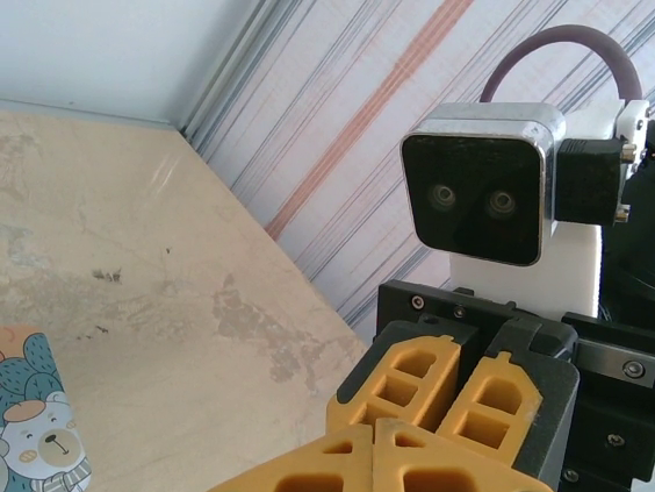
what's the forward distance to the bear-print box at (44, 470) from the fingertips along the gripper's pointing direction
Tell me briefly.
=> 117 mm ahead.
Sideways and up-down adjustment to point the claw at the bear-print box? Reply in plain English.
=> 195 mm left and 147 mm down to line up with the bear-print box.
